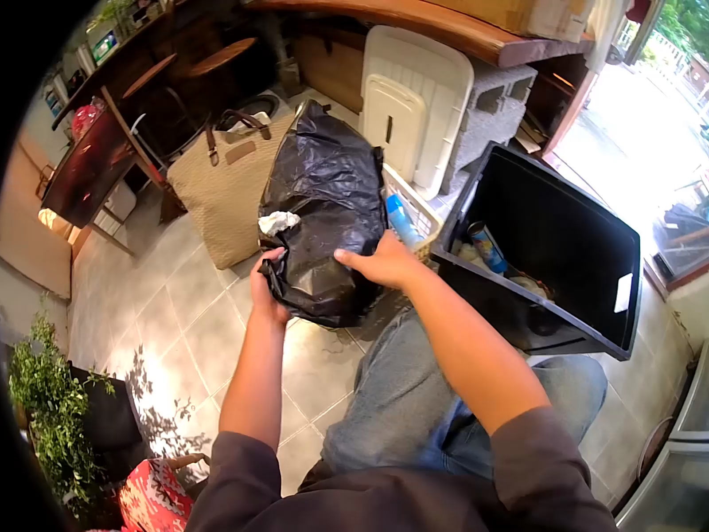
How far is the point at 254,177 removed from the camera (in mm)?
840

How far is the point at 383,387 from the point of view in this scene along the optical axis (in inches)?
13.76

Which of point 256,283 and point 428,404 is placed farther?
point 256,283

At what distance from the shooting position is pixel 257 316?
0.41m

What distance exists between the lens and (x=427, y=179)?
3.033 ft

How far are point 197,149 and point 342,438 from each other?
3.378ft

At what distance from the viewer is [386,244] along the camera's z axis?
40.6 cm

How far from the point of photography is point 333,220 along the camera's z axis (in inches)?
18.54

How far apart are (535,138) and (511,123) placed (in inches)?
10.91

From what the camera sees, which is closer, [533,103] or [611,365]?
[611,365]

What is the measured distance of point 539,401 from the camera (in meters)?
0.23

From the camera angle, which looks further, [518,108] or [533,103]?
[533,103]

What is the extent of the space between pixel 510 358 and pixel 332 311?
10.41 inches

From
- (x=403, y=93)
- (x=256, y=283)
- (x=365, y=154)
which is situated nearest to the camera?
(x=256, y=283)

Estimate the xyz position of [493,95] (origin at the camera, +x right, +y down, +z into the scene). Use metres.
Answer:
(0.405, -0.554, 0.653)

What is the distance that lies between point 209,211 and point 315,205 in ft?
2.02

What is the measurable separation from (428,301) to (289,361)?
0.73 meters

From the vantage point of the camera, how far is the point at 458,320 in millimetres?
289

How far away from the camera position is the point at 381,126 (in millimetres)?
934

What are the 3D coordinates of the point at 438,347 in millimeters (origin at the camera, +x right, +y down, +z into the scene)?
(97, 97, 300)

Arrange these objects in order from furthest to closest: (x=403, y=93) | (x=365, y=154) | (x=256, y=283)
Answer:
(x=403, y=93) > (x=365, y=154) > (x=256, y=283)

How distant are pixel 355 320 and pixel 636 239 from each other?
27.08 inches

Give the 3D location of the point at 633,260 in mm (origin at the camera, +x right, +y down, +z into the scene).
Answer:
(644, -26, 385)
